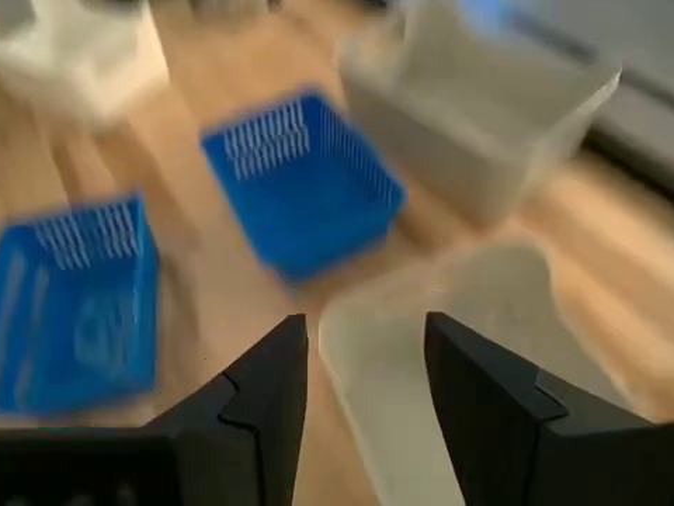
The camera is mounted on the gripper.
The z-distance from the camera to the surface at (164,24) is 23.4in.
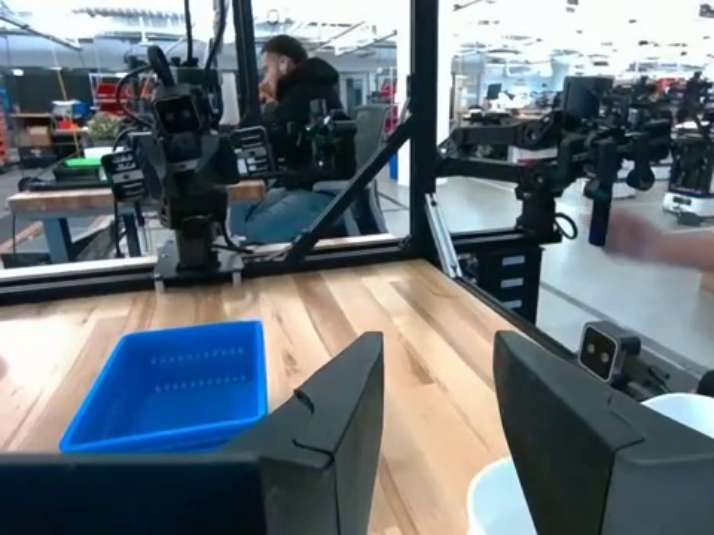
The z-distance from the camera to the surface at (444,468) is 13.5in.
